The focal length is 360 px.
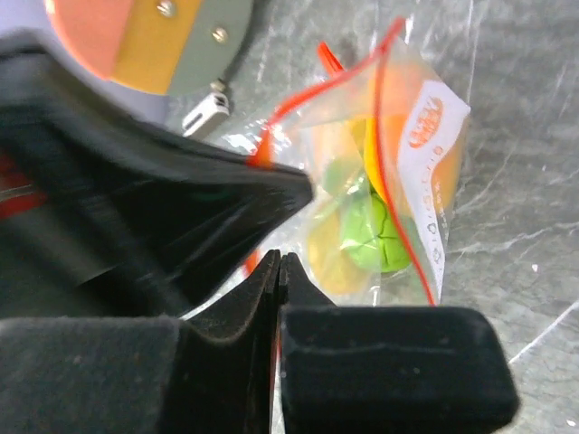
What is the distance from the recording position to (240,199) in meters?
0.144

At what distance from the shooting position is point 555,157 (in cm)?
26.1

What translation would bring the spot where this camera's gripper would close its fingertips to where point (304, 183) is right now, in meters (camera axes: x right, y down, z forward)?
(0.007, -0.031, 0.014)

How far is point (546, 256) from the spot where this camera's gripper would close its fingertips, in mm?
220

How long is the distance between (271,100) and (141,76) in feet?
0.567

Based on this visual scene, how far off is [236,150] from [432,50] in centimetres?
30.6

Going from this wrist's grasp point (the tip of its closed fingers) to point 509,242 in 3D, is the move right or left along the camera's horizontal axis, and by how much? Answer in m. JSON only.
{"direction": "right", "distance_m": 0.172}

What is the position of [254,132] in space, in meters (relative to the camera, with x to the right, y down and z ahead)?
(-0.060, -0.118, 0.510)

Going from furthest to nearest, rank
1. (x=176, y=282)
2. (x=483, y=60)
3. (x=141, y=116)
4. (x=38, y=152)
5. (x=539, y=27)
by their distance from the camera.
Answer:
(x=141, y=116)
(x=483, y=60)
(x=539, y=27)
(x=176, y=282)
(x=38, y=152)

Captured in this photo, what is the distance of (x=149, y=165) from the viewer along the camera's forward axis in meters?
0.105

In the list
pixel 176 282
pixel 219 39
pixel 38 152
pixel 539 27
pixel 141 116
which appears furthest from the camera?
pixel 141 116

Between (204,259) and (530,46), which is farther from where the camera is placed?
(530,46)

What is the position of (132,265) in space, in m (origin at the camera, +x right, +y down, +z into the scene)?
(-0.054, 0.017, 0.117)

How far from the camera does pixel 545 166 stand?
265 mm

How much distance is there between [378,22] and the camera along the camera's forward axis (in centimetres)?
37.5

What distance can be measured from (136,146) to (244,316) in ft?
0.201

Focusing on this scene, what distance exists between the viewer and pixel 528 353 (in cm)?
26.5

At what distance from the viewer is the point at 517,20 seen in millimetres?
284

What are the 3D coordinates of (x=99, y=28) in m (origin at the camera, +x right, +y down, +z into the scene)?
(-0.222, -0.210, 0.397)

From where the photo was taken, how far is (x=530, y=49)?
27.6 cm

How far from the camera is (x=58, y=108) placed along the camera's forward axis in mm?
85

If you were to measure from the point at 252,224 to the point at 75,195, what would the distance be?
7.3 centimetres

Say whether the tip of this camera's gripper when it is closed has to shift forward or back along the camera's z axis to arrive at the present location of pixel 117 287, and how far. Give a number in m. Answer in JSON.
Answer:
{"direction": "back", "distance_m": 0.029}

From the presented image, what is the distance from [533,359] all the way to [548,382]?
0.017 m

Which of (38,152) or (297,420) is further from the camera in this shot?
(38,152)

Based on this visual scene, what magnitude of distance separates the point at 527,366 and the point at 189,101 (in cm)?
62.2

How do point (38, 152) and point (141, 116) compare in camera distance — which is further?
point (141, 116)
